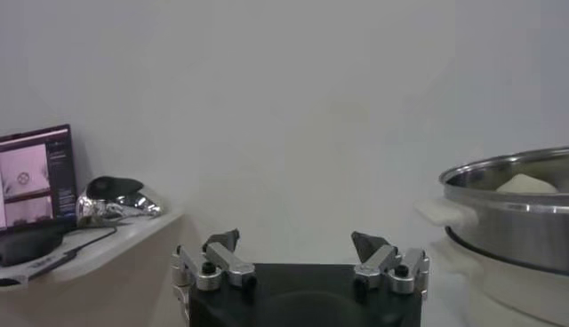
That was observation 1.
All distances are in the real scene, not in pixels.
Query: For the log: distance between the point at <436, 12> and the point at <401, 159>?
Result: The distance of the point at <436, 12> from the point at <401, 159> is about 33.6 cm.
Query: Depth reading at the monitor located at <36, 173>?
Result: In camera coordinates, the monitor located at <36, 173> has a depth of 71.0 cm.
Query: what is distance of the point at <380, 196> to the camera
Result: From the lens, the point at <380, 196> is about 69.1 cm away.
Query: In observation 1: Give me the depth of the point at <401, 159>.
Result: The point at <401, 159> lies at roughly 68.0 cm from the camera.
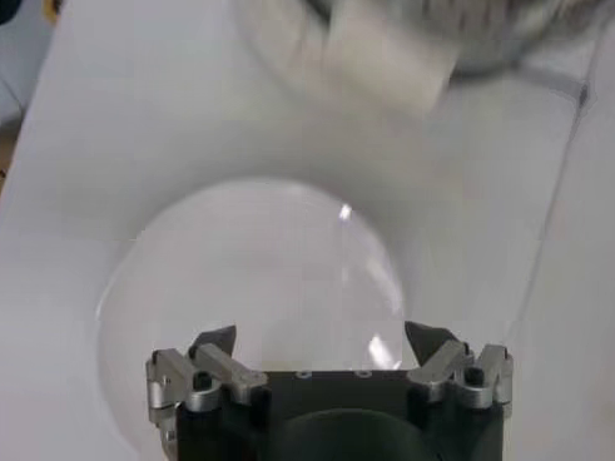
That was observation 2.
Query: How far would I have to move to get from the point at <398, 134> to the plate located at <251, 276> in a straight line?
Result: The point at <398, 134> and the plate located at <251, 276> sit about 22.8 cm from each other.
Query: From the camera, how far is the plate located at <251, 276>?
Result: Looking through the camera, the plate located at <251, 276> is about 42.1 cm away.
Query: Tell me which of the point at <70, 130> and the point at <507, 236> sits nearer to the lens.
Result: Between the point at <70, 130> and the point at <507, 236>, the one more in the foreground is the point at <70, 130>.
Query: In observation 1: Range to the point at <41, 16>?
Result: Looking through the camera, the point at <41, 16> is about 71.4 cm away.
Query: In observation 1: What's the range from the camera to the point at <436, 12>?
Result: The range from the camera to the point at <436, 12> is 64.9 cm.
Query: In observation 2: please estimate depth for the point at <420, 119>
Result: Looking through the camera, the point at <420, 119> is about 47.6 cm away.
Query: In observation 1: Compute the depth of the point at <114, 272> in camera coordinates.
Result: The point at <114, 272> appears at a camera distance of 76.5 cm.
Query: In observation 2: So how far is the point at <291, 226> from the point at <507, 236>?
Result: The estimated distance from the point at <507, 236> to the point at <291, 226> is 28.1 cm.
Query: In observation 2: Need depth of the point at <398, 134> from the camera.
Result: The distance from the camera to the point at <398, 134> comes out to 46.9 cm.
